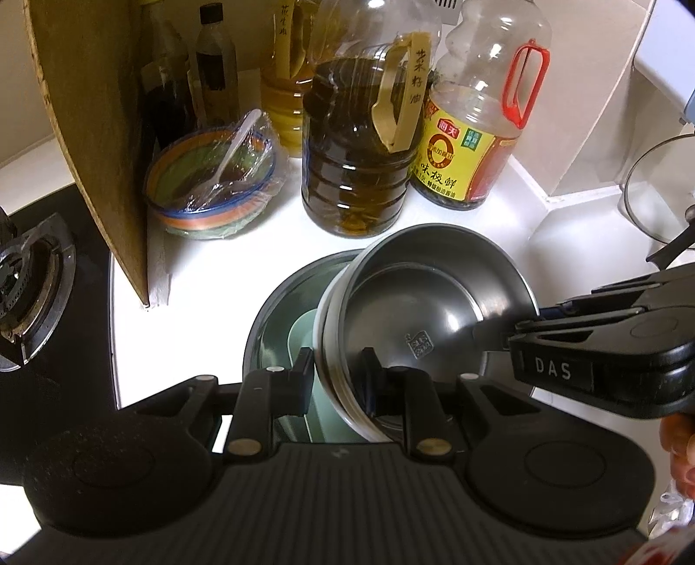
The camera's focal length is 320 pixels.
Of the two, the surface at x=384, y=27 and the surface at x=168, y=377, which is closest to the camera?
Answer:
The surface at x=384, y=27.
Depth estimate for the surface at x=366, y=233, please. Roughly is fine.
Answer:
About 13 inches.
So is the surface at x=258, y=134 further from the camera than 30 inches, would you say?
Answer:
No.
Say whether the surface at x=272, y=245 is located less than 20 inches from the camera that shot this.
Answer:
Yes.
